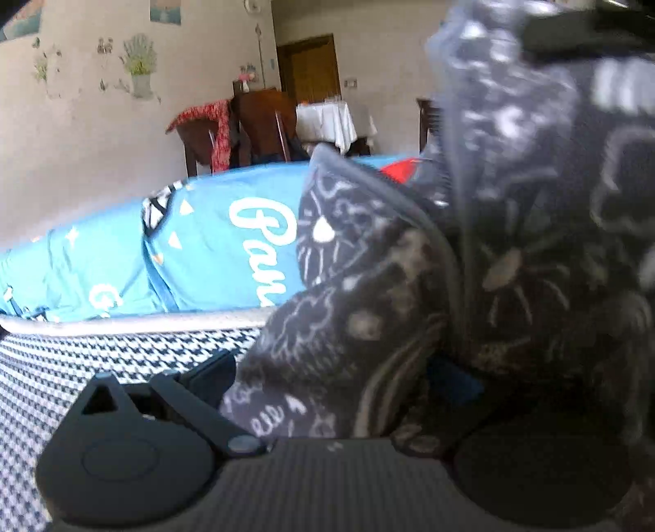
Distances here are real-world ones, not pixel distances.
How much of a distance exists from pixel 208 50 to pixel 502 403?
255.0 centimetres

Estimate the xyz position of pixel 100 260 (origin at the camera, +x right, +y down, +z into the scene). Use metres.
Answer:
(-0.361, -0.033, 0.369)

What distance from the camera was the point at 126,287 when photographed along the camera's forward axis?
373mm

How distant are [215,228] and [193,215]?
3.6 centimetres

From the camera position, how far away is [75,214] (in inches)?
39.07

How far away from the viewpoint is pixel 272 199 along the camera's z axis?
34.5cm

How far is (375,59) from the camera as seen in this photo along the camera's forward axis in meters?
3.059

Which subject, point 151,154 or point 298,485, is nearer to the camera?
point 298,485

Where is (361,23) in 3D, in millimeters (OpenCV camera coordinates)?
(346, -3274, 2816)

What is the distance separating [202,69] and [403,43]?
102.76 inches

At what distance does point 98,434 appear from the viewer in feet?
0.160

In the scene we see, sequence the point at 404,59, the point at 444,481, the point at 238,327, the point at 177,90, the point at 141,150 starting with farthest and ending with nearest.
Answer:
the point at 404,59
the point at 177,90
the point at 141,150
the point at 238,327
the point at 444,481

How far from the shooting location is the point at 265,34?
227.9cm

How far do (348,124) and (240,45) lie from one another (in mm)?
1494

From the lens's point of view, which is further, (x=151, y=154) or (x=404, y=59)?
(x=404, y=59)

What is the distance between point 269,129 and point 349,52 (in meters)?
2.931

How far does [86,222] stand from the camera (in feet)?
1.214

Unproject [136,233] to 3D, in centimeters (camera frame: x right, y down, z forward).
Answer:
(-27.6, -6.7, 35.7)

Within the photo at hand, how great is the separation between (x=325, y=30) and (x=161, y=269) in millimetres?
4160

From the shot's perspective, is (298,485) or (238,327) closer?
(298,485)

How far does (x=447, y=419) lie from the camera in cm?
6.7

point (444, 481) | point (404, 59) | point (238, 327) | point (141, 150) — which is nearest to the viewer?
point (444, 481)

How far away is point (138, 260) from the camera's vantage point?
0.363m
